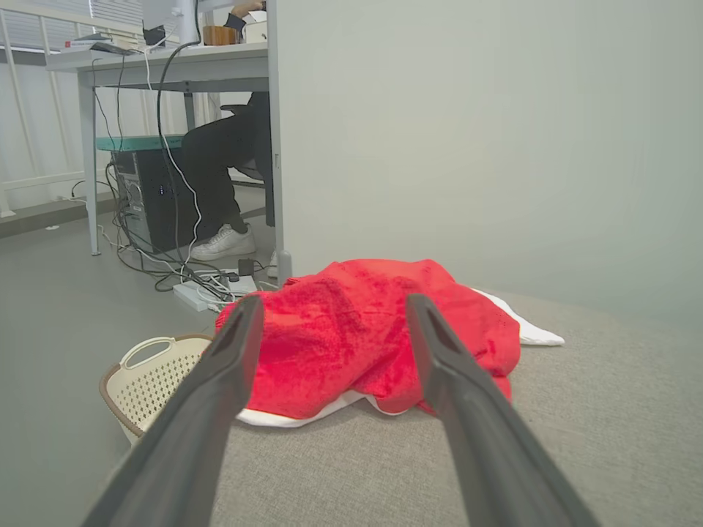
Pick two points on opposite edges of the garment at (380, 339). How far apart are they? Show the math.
Physical size ≈ 12.3 cm
Edges: (375, 260), (386, 412)
Size in the image = √((386 − 375)² + (412 − 260)²) = 152 px
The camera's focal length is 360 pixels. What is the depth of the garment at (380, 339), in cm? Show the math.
Distance from the camera = focal length × physical size / size in the image = 360 × 12.3 / 152 = 29.1 cm
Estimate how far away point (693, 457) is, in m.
0.240
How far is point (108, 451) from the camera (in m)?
0.684
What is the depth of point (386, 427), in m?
0.275
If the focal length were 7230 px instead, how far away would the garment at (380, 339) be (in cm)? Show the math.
Distance from the camera = focal length × physical size / size in the image = 7230 × 12.3 / 152 = 585.1 cm
